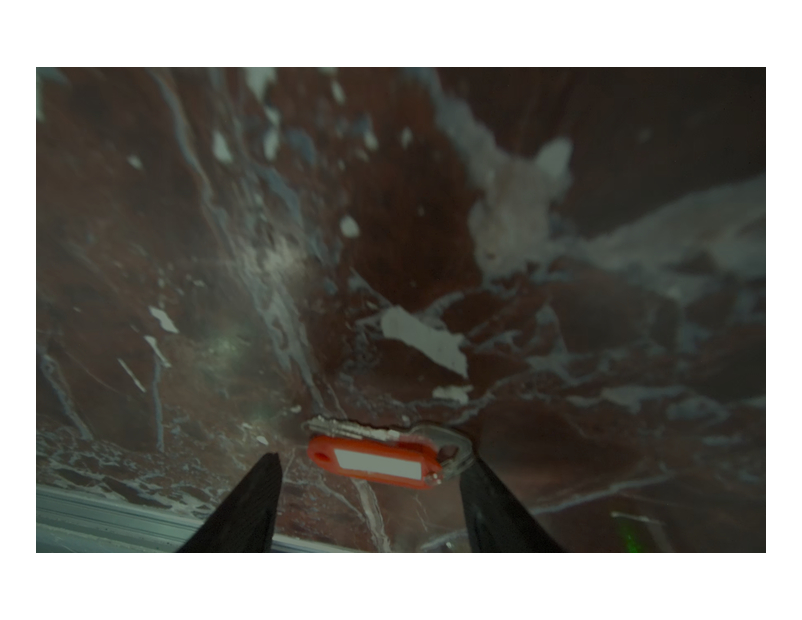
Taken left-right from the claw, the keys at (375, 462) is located 0.4 centimetres right.
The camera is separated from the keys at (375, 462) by 9.6 centimetres.
